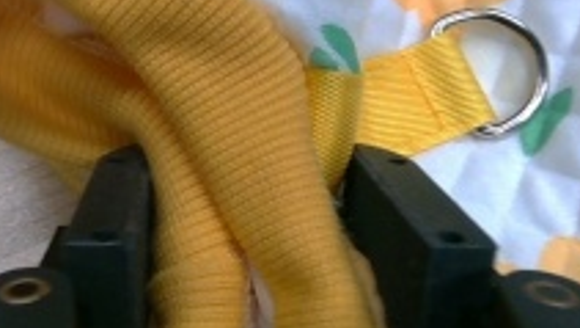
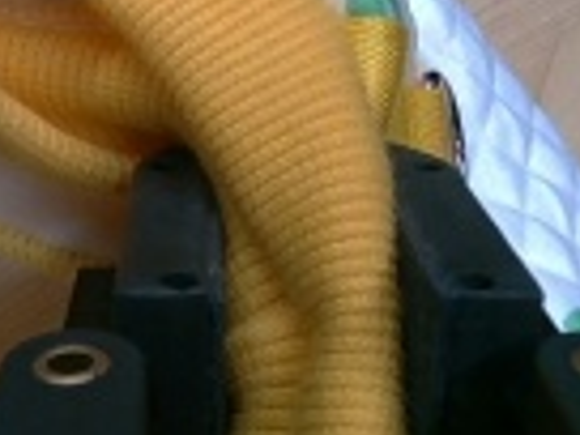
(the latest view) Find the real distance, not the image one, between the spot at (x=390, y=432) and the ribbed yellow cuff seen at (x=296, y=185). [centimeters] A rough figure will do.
2 cm.
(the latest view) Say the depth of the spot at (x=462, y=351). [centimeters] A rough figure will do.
8 cm.
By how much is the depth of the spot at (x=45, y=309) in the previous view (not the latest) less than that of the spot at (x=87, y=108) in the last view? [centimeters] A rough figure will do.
3 cm.
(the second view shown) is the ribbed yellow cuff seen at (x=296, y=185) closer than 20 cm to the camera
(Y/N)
Y.
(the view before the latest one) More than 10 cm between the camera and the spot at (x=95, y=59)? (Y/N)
N.
